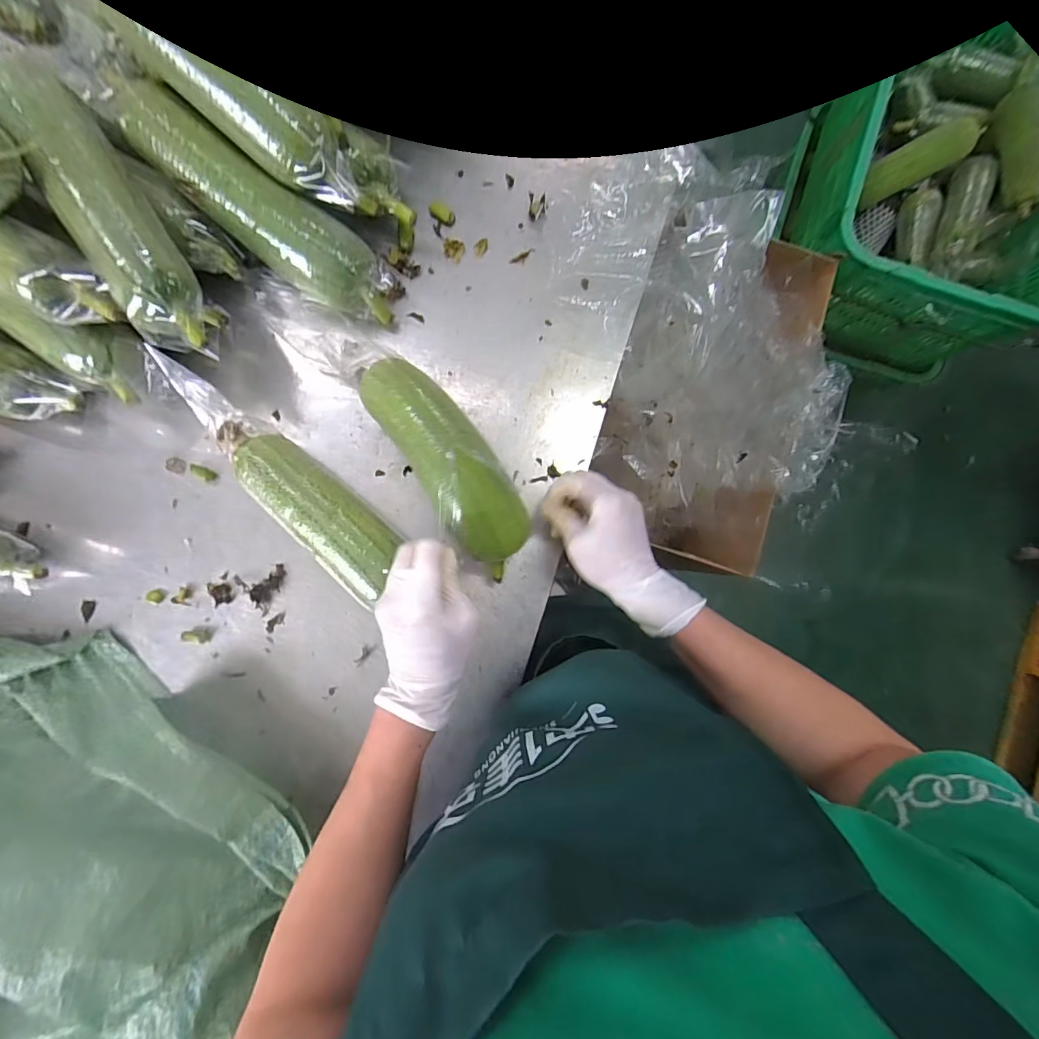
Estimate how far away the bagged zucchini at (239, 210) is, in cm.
41.1
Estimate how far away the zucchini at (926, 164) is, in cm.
80.3
